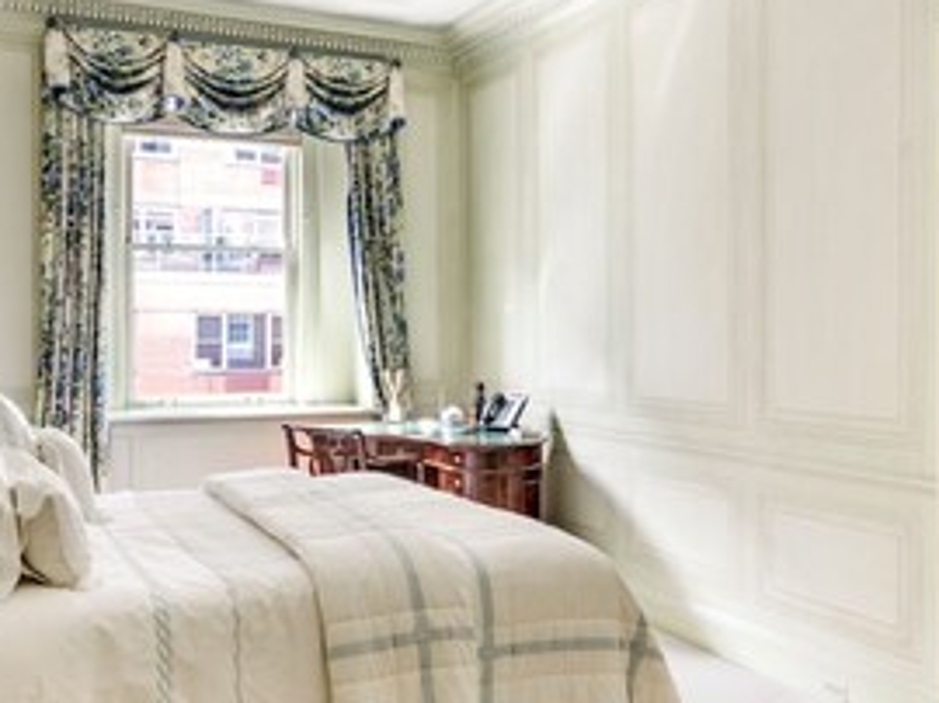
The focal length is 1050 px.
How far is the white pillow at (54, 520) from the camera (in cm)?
223.0
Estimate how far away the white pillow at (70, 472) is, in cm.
287.9
